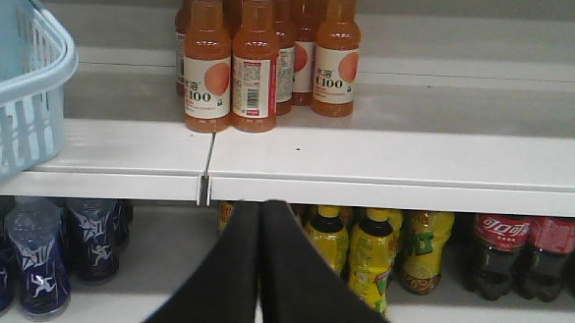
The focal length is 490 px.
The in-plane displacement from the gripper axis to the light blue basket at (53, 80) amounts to 21 cm to the left and 8 cm down.
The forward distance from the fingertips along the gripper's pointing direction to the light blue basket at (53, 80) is 39 cm.
